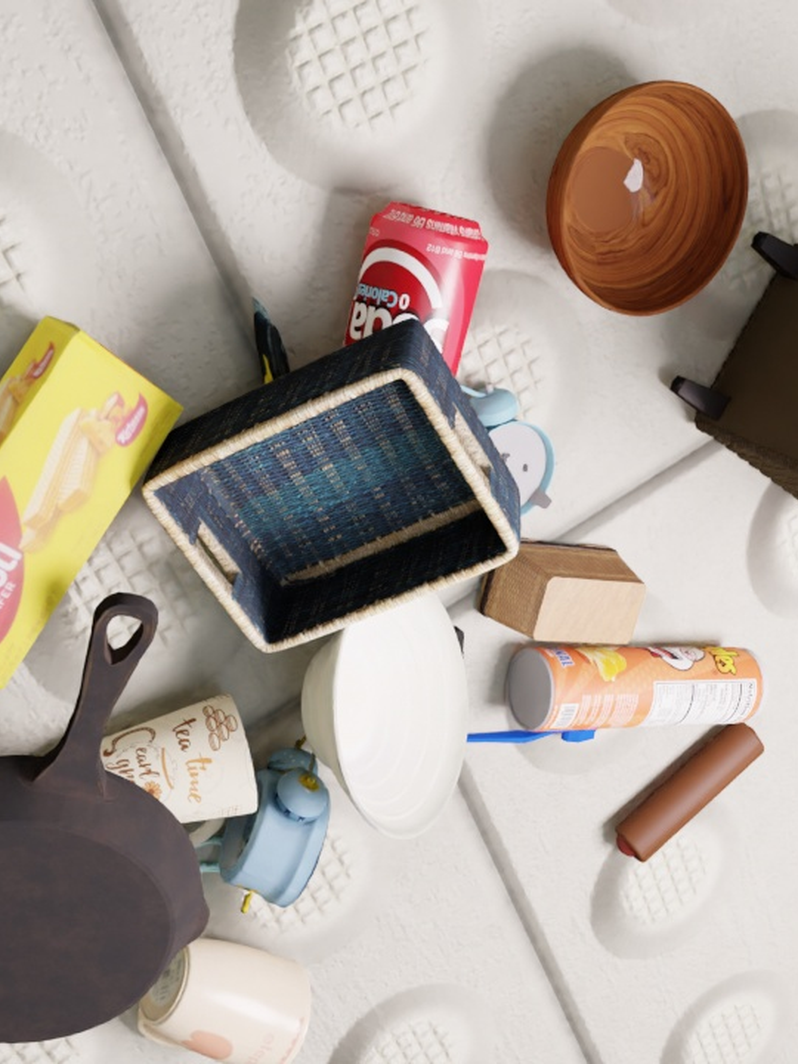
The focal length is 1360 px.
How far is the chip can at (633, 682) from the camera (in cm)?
106.0
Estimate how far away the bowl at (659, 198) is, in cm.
89.1
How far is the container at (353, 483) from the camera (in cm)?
82.0
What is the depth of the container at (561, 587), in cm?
99.6
